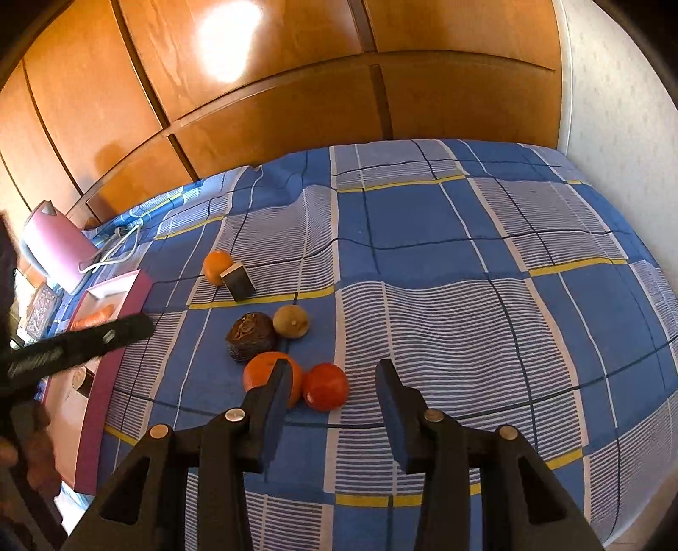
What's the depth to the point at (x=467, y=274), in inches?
Roughly 7.6in.
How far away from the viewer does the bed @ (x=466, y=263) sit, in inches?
Roughly 7.9in.
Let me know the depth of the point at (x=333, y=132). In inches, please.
Roughly 15.1in.
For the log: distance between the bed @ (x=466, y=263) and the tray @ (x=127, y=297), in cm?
Roughly 36.9cm.
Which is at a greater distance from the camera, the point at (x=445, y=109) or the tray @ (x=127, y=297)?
The point at (x=445, y=109).
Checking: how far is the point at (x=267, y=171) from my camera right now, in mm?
Roughly 377mm.
